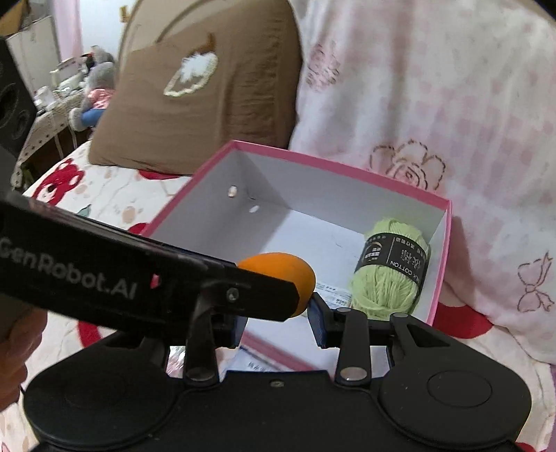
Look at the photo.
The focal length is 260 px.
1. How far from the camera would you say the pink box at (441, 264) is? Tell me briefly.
187 millimetres.
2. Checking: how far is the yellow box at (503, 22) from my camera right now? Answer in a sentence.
I can't see the yellow box here.
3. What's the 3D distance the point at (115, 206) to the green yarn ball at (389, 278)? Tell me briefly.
About 510 millimetres, straight-line.
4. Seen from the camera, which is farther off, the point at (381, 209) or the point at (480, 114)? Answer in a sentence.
That would be the point at (381, 209).
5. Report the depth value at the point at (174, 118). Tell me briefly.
417 millimetres, roughly.
